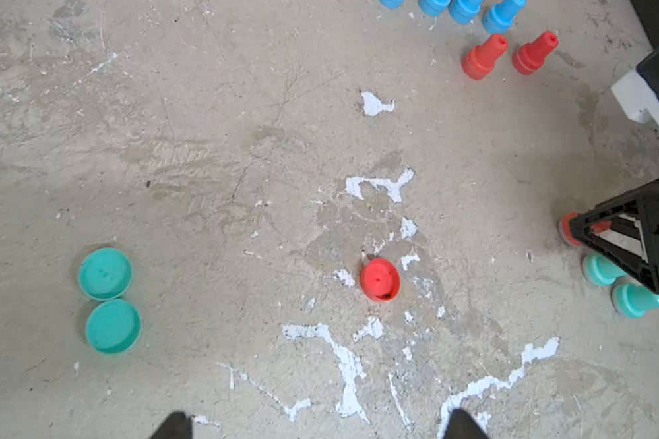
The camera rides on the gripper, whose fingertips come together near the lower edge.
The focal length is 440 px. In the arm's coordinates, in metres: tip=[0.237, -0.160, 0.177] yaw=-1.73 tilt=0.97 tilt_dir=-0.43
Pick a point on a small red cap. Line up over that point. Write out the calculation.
Small red cap: at (378, 279)
Spot straight below the gripper: (209, 423)
Error right in the picture ≈ 0.102 m
Error up in the picture ≈ 0.081 m
Picture right, in the arm's axes = (cos(yaw), sin(yaw)) = (cos(-1.73), sin(-1.73)) = (-0.159, -0.987)
Picture up, in the arm's axes = (-sin(yaw), cos(yaw)) = (0.987, -0.159)
Move = error right × picture right + error up × picture up = 0.102 × (-0.159, -0.987) + 0.081 × (0.987, -0.159) = (0.064, -0.114) m
Goal = tip + move = (0.237, -0.160) + (0.064, -0.114) = (0.301, -0.274) m
Distance to move = √(0.064² + (-0.114)²) = 0.131 m
Lined up to begin with (within 0.02 m)? 0.131 ≥ 0.02, so no
